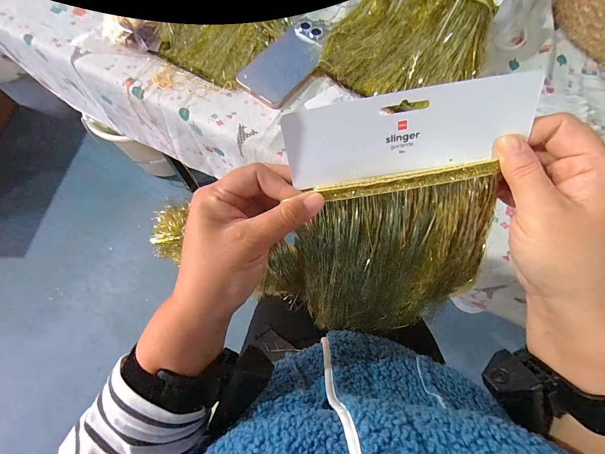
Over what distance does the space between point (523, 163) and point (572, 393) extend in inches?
6.47

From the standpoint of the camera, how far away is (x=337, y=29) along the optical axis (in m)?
0.410

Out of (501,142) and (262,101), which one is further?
(262,101)

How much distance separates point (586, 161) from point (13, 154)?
1.951 metres

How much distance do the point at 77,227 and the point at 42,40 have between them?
33.60 inches

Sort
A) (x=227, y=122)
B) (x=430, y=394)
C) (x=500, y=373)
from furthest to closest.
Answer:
(x=227, y=122)
(x=430, y=394)
(x=500, y=373)

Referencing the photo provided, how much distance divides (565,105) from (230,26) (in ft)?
1.530

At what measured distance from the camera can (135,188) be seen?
1.208m

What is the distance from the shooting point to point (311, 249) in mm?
324

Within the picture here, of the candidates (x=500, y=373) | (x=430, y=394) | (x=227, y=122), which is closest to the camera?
(x=500, y=373)

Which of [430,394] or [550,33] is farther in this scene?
[550,33]

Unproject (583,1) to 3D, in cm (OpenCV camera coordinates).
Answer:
(40.0, -32.0, 42.9)

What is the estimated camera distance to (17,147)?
4.606 ft

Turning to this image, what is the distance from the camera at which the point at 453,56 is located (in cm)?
37.3

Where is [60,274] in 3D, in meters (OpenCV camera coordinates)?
(-0.868, 0.172, 1.081)

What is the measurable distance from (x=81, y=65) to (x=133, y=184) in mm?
857

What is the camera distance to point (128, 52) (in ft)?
1.420

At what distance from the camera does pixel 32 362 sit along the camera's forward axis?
1006mm

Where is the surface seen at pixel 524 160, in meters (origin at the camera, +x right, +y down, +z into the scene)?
(0.146, -0.044, 0.198)

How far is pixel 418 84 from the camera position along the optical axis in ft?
1.199

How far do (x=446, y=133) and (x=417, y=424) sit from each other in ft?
0.626

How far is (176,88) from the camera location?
16.05 inches

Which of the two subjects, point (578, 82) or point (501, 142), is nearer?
point (501, 142)
